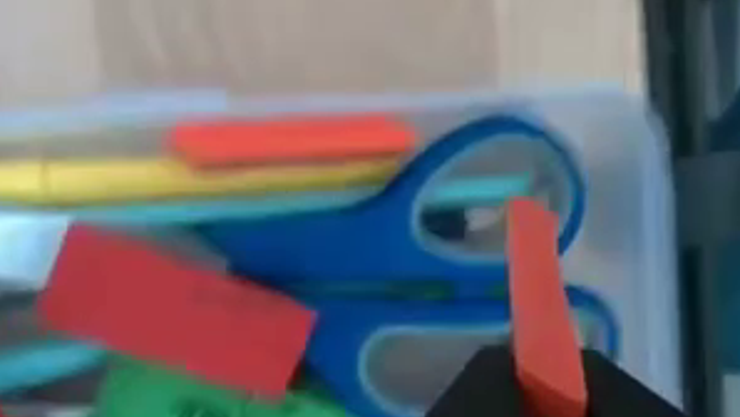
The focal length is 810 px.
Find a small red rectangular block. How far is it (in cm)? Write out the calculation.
Location: (162, 311)
Opposite edges: (52, 269), (300, 355)
Size in pixels = sqrt((300 - 52)^2 + (355 - 269)^2) = 262 px
Actual size: about 5.0 cm
Distance from the camera = focal length * actual size / size in pixels = 810 * 5.0 / 262 = 15.5 cm
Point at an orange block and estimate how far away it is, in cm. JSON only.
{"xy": [550, 368], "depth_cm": 9.4}
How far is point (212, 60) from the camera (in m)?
0.183
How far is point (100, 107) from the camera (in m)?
0.176
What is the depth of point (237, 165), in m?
0.164
